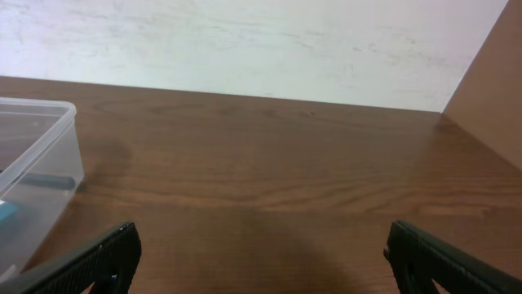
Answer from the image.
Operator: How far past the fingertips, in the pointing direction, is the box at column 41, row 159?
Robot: 136 mm
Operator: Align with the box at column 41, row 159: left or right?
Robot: left
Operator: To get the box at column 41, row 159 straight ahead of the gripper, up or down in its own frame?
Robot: down
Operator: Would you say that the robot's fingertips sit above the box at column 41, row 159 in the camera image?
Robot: no
